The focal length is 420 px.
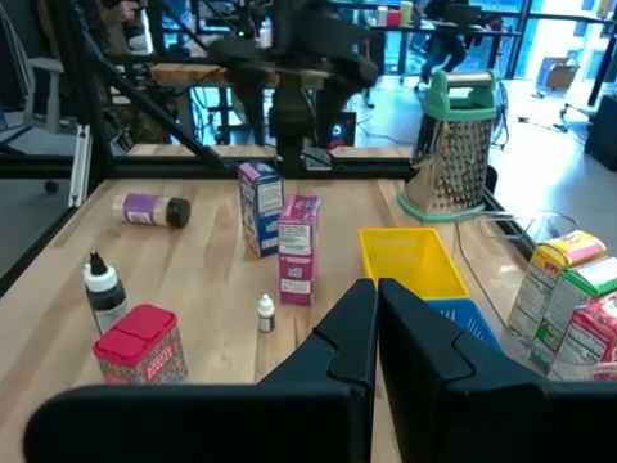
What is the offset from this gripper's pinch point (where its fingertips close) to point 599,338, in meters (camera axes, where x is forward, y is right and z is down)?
(0.226, 0.229, 0.074)

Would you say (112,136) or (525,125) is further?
(525,125)

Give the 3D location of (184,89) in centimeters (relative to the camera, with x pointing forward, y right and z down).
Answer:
(171.7, -49.2, -56.9)

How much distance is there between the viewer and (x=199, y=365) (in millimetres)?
454

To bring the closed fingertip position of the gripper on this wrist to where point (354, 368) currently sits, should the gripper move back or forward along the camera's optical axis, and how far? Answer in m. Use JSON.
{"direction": "back", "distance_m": 0.046}

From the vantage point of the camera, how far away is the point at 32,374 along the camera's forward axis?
0.44 metres

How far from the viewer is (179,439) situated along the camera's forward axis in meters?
0.04

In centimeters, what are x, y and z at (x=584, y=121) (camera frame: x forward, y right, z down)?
(362.0, 254.5, -101.5)

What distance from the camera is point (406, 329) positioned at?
0.07 meters

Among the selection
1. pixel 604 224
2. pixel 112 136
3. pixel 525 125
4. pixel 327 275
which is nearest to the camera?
pixel 327 275

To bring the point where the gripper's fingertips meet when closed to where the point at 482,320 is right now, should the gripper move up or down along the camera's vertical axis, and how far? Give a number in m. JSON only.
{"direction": "down", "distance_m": 0.077}

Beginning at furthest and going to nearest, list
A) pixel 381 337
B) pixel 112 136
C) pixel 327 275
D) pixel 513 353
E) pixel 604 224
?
pixel 604 224 → pixel 112 136 → pixel 327 275 → pixel 513 353 → pixel 381 337

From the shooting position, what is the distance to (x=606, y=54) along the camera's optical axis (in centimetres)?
329.7

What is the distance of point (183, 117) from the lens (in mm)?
1765

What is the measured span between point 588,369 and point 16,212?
269.1 centimetres

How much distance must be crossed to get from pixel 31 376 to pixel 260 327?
231 millimetres

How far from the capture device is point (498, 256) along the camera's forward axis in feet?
2.07

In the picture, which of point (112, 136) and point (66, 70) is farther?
point (112, 136)

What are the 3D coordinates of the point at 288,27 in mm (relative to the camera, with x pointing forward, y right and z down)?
(404, -18, -196)

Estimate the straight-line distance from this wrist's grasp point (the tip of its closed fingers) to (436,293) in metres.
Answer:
0.46

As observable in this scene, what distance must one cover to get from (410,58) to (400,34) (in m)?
0.28

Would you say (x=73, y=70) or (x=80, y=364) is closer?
(x=80, y=364)

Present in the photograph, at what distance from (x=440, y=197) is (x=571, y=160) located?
10.211 feet

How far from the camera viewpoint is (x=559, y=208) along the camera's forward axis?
8.093ft

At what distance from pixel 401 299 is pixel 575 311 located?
0.34 m

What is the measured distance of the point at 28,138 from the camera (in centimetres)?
274.4

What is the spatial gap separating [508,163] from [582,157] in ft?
2.46
